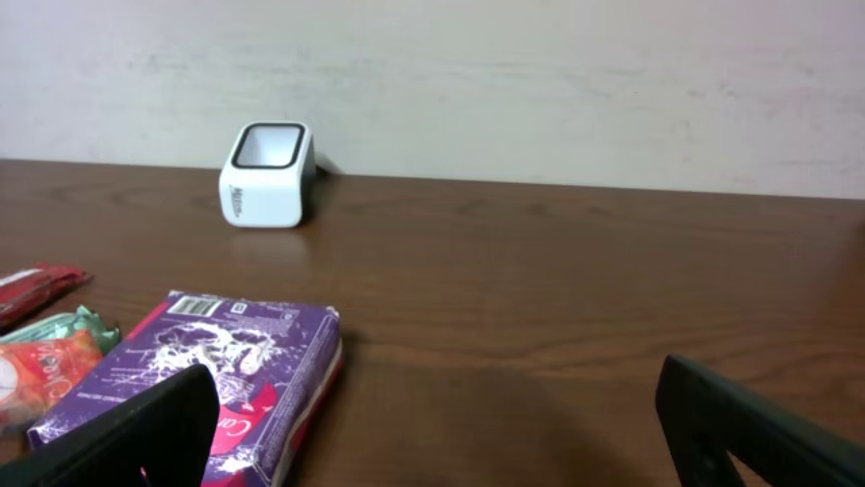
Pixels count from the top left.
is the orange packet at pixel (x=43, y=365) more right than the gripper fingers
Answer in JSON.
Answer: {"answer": false}
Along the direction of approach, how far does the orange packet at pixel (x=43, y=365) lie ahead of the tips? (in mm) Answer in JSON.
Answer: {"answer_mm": 125}
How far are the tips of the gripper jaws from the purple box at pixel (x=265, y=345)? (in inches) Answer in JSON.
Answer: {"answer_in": 7.3}
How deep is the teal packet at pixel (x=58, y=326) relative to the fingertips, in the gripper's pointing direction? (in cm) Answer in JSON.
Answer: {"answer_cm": 17.5}
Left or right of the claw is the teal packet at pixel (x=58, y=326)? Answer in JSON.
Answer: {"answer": "left"}
